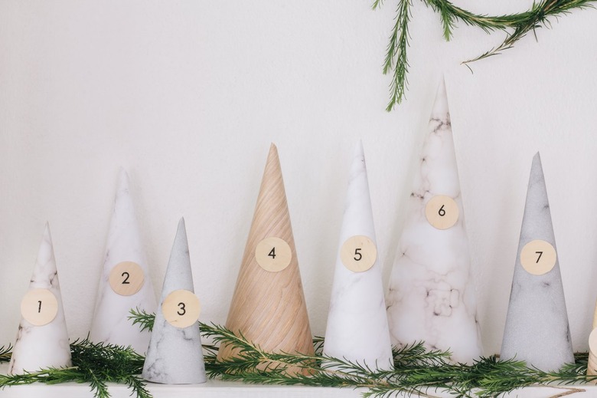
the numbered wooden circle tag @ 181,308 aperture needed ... 39 millimeters
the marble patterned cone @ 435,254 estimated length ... 287 millimeters
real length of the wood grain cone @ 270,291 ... 235 millimeters
